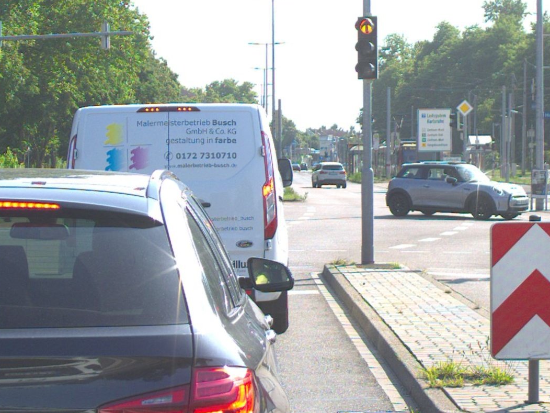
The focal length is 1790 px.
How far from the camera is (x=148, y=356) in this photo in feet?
15.3

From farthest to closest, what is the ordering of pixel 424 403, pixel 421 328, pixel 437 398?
1. pixel 421 328
2. pixel 424 403
3. pixel 437 398

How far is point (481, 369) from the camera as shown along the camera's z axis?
1171 cm

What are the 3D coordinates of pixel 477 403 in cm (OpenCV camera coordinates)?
(116, 112, 1030)

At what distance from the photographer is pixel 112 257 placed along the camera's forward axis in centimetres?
466

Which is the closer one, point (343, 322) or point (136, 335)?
point (136, 335)

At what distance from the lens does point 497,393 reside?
32.9ft

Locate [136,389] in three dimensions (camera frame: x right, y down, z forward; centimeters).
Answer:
(-36, 46, 458)

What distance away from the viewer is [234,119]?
14.8 meters

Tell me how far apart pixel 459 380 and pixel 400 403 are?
1.41ft

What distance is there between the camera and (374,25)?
23.0 metres

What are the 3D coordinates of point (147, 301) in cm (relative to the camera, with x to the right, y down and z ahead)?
(-34, 25, 472)

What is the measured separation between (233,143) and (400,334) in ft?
6.81

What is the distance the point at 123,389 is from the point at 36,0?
206 feet

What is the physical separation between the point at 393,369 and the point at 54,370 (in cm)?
853

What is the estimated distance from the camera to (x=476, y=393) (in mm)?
10622

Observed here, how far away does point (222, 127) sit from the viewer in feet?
48.5

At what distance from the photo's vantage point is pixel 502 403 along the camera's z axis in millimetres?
10182

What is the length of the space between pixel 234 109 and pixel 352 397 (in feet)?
13.3

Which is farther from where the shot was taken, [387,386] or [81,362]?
[387,386]

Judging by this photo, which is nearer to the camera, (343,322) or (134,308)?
(134,308)

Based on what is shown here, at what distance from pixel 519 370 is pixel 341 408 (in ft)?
5.22

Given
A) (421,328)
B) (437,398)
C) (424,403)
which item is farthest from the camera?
(421,328)
